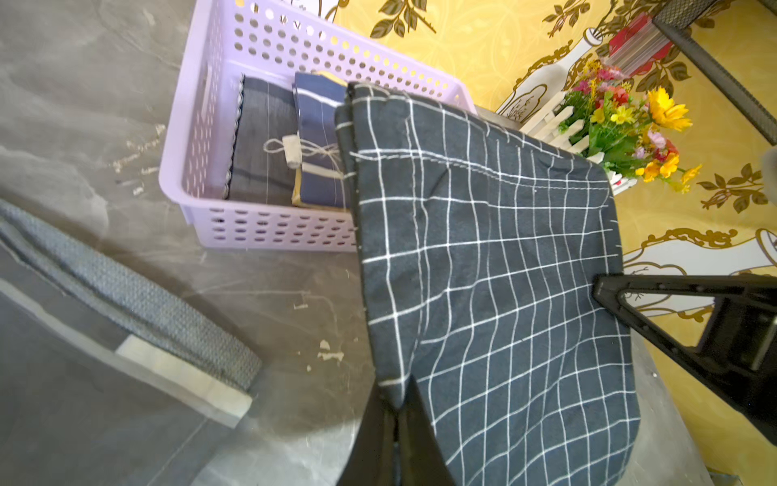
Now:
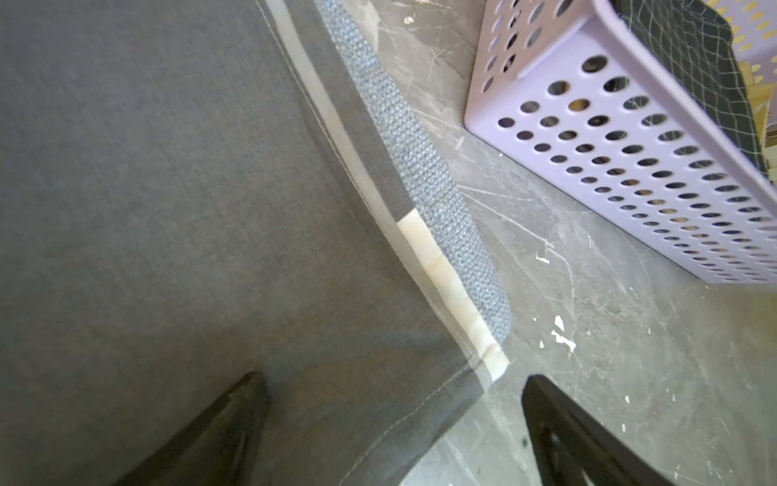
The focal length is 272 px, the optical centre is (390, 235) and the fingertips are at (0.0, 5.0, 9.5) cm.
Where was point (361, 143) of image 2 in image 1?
[64, 315]
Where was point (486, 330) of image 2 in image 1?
[223, 386]
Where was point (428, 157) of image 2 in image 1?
[146, 292]
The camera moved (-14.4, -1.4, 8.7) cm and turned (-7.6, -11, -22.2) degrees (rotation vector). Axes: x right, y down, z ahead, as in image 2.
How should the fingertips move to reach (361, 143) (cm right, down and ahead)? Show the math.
Match in image 1: (64, 315)
Lens distortion: small
With the camera's turn undone = (64, 315) rotated by (7.6, 11, 22.2) degrees = (169, 171)
Parallax in x = 169 - 361 = -192 px
Pixels from centre = 169 - 390 = -221 px
Depth = (focal length * move right - pixels from centre * move ahead) / parallax = (272 * (-14.4) - (-221) * 8.7) / (-192) = (-3916.8 - (-1922.7)) / (-192) = -1994.1 / (-192) = 10.4 cm
Right of the camera ~ -1.1 cm
Down from the camera ~ -3.3 cm
From the fingertips = (right, down, depth) - fingertips = (-1.1, -3.3, 10.4) - (0.0, 5.0, 9.5) = (-1.1, -8.3, 0.9) cm
Would the fingertips close on that exact spot? no
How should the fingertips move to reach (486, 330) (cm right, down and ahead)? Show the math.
Match in image 1: (223, 386)
Lens distortion: small
With the camera's turn undone = (223, 386) rotated by (7.6, 11, 22.2) degrees = (262, 277)
Parallax in x = 262 - 486 = -224 px
Pixels from centre = 262 - 390 = -128 px
Depth = (focal length * move right - pixels from centre * move ahead) / parallax = (272 * (-14.4) - (-128) * 8.7) / (-224) = (-3916.8 - (-1113.6)) / (-224) = -2803.2 / (-224) = 12.5 cm
Right of the camera ~ 4.4 cm
Down from the camera ~ 4.1 cm
From the fingertips = (right, down, depth) - fingertips = (4.4, 4.1, 12.5) - (0.0, 5.0, 9.5) = (4.4, -0.9, 3.0) cm
Would the fingertips close on that exact spot? no
